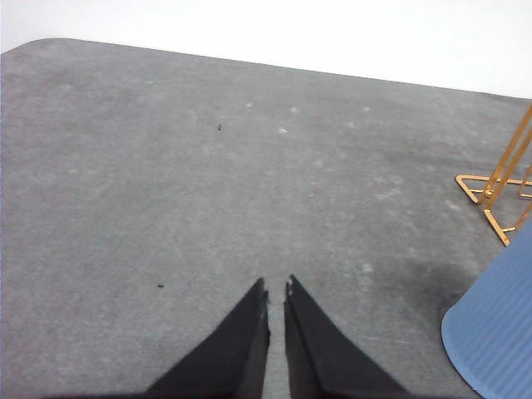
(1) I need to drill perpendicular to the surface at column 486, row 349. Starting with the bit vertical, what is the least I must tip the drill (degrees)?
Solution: 84
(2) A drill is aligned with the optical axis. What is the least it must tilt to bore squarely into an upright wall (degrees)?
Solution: 35
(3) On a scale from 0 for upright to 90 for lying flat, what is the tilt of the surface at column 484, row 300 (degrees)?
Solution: 4
